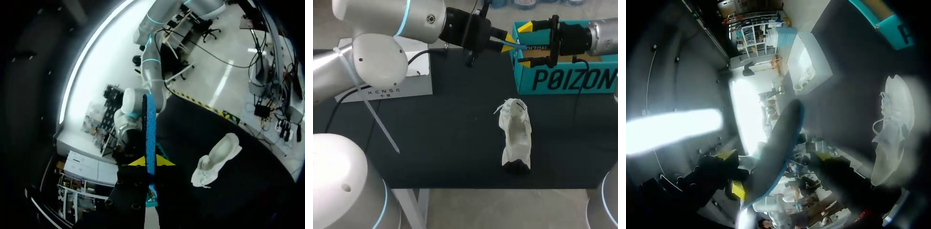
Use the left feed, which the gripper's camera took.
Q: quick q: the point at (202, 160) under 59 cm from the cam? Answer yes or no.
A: yes
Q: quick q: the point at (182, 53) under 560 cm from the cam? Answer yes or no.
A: yes
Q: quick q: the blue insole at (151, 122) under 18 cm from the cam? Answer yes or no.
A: yes
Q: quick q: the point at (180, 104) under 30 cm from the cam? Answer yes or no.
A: no
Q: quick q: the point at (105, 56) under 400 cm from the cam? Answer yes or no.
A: yes
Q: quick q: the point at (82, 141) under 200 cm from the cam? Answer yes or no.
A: no
